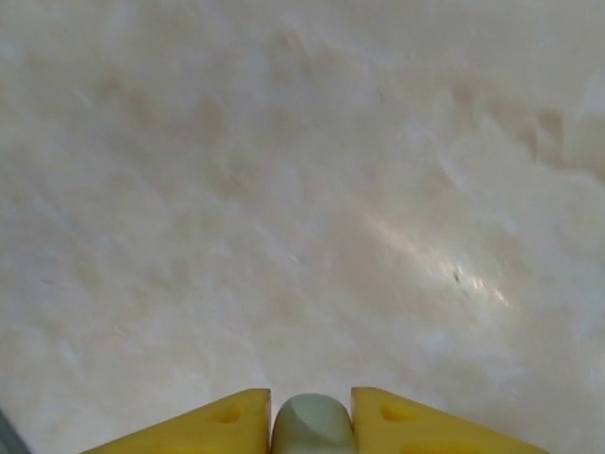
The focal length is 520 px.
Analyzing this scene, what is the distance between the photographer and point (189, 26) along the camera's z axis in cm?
28.6

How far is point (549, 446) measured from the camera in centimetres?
18.2

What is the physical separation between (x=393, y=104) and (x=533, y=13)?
67 millimetres

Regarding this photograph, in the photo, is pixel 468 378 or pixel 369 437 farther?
pixel 468 378

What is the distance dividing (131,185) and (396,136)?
150 millimetres

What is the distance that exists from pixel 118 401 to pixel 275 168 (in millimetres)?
145

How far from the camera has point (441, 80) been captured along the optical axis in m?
0.220

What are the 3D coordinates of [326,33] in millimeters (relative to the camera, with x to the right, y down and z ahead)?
(12, -94, 248)

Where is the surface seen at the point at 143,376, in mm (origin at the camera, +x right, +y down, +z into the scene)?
(-81, 76, 263)

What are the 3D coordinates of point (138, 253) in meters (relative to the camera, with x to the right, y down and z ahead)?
(-0.088, 0.014, 0.277)

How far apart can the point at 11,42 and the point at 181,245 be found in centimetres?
21.5

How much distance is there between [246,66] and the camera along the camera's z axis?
265mm

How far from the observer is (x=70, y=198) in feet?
1.002

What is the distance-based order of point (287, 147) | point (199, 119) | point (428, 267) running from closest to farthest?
point (428, 267) → point (287, 147) → point (199, 119)

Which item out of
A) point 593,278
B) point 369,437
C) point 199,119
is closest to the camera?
point 369,437

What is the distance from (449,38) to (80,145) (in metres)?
0.218

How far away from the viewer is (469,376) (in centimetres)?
19.8

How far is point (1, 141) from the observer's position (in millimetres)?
341

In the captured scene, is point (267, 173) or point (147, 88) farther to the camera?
point (147, 88)

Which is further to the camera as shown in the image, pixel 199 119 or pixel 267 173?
pixel 199 119

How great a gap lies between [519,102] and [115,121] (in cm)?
21.8

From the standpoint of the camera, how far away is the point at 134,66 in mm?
300

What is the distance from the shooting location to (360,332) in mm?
218
